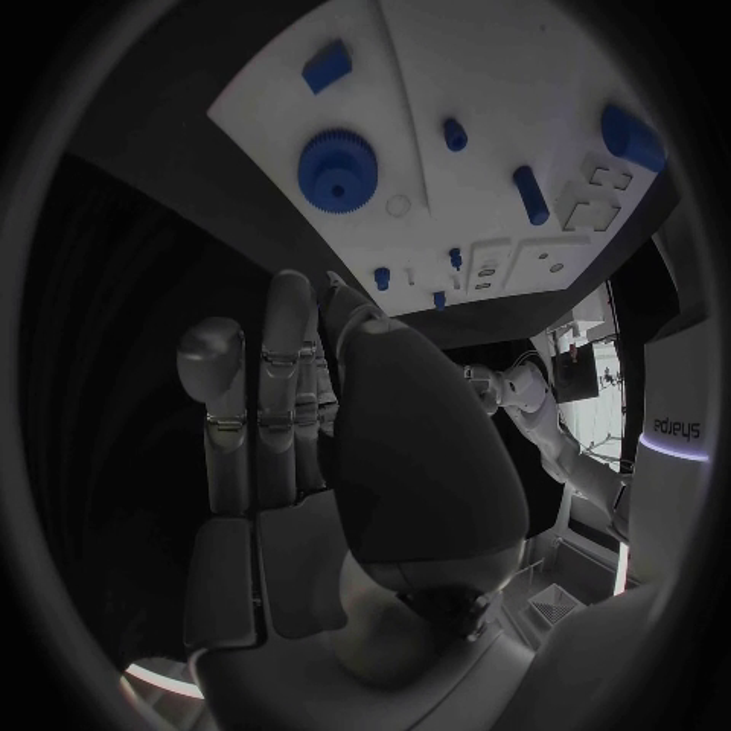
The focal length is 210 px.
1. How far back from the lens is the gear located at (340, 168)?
Maybe 11.4 cm.
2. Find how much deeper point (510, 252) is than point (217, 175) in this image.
Just about 8.7 cm.
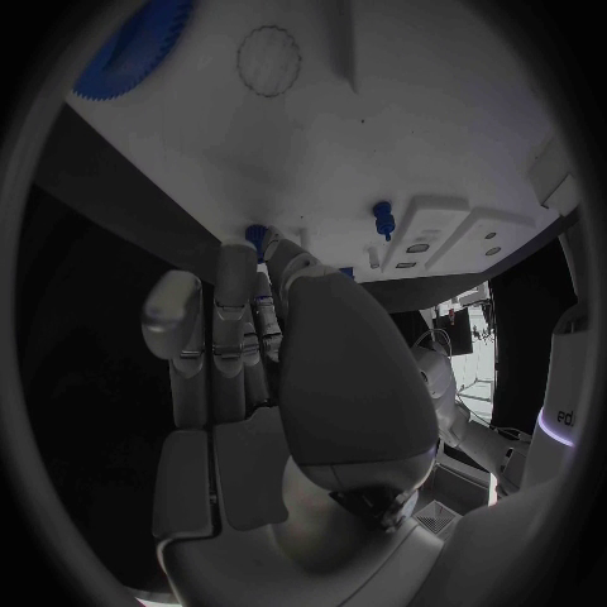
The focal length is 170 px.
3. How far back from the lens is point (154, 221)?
Maybe 10.7 cm.
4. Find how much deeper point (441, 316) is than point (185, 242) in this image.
Just about 120.2 cm.
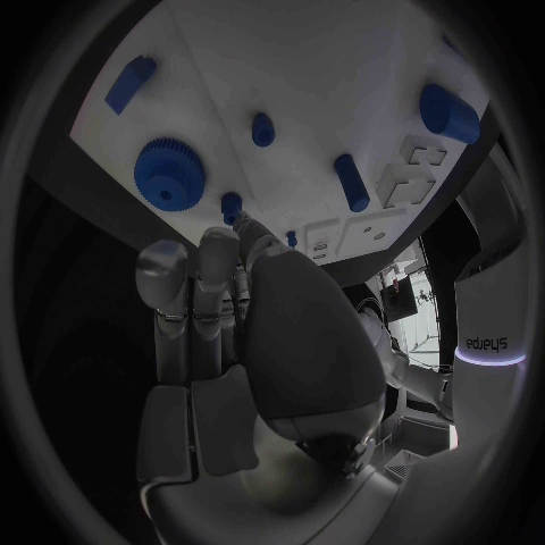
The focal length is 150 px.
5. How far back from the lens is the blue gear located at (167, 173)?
Maybe 8.9 cm.
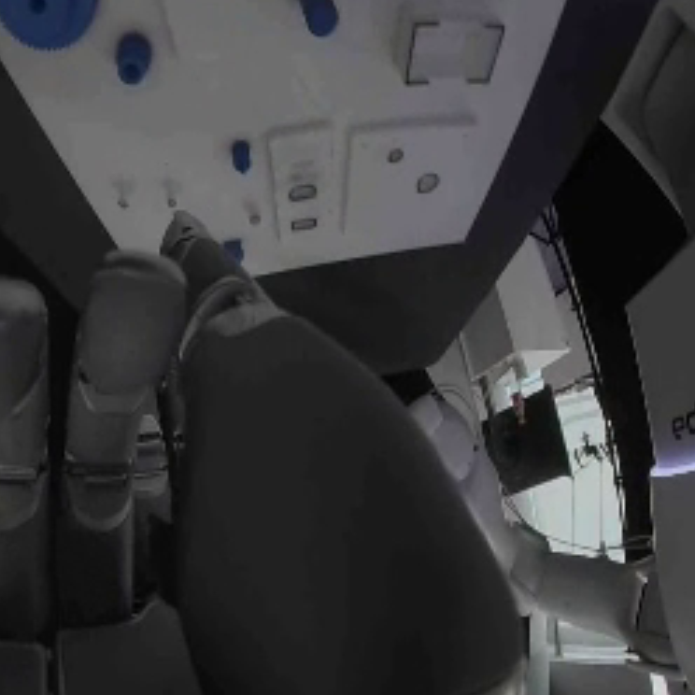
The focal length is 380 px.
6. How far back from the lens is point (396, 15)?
Maybe 21.5 cm.
